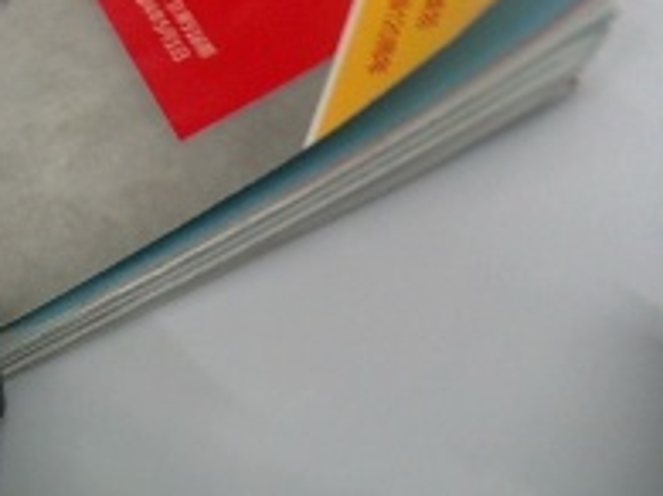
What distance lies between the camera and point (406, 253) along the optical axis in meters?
0.108

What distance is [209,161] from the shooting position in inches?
4.38

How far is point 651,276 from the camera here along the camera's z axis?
10.9 cm

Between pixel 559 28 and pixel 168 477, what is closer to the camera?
pixel 168 477

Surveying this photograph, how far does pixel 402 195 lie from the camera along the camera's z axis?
111 mm

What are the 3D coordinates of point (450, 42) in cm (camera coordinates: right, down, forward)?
(1.9, -3.3, 12.0)

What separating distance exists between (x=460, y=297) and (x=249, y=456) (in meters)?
0.036

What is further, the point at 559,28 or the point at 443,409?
the point at 559,28

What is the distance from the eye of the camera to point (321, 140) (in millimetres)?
113

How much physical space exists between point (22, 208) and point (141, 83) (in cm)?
2.7

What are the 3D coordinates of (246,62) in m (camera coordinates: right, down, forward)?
(-0.014, -0.030, 0.118)

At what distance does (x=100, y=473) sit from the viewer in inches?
3.69

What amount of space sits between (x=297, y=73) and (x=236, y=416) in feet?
0.178

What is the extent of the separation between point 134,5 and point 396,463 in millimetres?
84

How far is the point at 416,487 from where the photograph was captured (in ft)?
0.314

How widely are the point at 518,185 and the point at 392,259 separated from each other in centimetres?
2.3

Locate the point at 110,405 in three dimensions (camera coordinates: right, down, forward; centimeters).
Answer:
(-2.9, 2.1, 9.7)

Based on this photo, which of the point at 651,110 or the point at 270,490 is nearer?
the point at 270,490

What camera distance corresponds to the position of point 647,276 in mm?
109

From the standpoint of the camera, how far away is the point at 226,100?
0.115 metres
